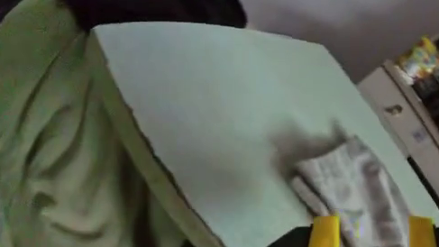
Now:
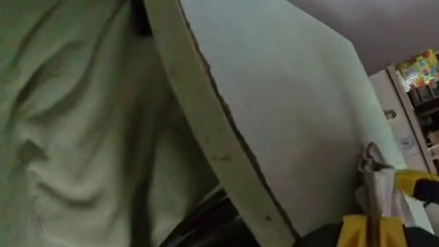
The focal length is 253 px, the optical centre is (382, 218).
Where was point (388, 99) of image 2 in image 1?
[391, 96]
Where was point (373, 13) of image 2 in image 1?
[364, 15]
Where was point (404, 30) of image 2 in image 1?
[397, 25]
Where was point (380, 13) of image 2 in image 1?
[371, 13]
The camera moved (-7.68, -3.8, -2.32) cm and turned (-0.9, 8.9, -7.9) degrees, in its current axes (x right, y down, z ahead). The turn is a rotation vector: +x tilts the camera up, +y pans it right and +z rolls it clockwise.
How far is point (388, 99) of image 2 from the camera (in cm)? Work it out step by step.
Same point in image 1: (391, 96)
Lens distortion: too large to triangulate
Depth ~ 112.6 cm
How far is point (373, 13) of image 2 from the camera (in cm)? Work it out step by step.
Same point in image 1: (364, 15)
Lens distortion: too large to triangulate
Depth ~ 128.1 cm
